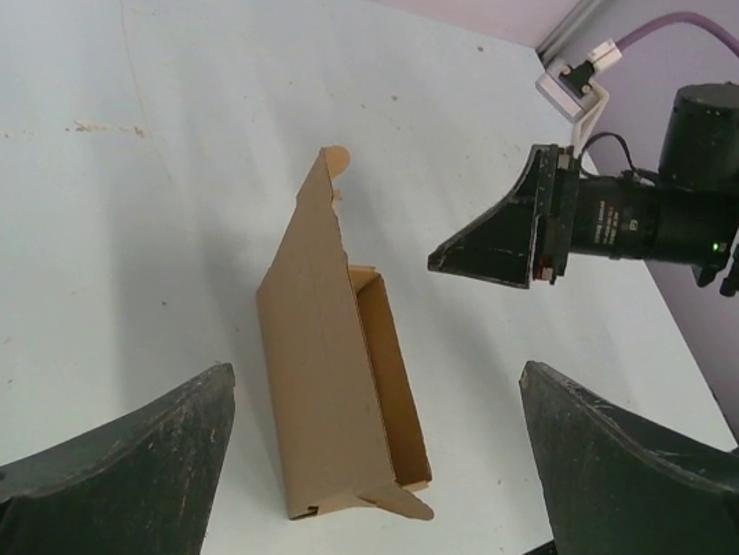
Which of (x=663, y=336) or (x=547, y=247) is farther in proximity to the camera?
(x=663, y=336)

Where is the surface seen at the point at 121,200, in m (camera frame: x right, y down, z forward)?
(-0.198, -0.062, 0.436)

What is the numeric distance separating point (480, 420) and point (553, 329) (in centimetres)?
17.1

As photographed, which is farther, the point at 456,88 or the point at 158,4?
the point at 456,88

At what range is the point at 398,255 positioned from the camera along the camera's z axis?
55.2 centimetres

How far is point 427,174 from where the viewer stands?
2.079ft

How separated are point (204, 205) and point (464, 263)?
230 millimetres

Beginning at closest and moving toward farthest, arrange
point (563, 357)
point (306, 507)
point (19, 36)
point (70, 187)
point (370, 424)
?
point (370, 424) → point (306, 507) → point (70, 187) → point (19, 36) → point (563, 357)

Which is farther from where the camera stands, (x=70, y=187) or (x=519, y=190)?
(x=70, y=187)

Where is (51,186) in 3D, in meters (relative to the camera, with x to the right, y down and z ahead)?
(-0.241, -0.069, 0.413)

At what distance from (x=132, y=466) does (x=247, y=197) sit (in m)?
0.426

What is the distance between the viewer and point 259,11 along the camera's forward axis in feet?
2.035

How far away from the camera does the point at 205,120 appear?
1.682ft

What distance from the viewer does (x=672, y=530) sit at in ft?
0.231

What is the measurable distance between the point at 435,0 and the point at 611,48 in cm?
50.7

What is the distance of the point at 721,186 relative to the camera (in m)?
0.339

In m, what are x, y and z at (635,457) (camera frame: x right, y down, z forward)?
(0.041, 0.028, 0.081)

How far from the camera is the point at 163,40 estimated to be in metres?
0.532

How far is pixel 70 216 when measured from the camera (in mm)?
409

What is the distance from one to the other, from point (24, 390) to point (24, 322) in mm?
46

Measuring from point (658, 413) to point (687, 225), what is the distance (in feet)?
1.216

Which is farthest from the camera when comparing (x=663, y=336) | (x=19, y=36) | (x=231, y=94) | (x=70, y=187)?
(x=663, y=336)

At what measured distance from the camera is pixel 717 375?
2.513 ft
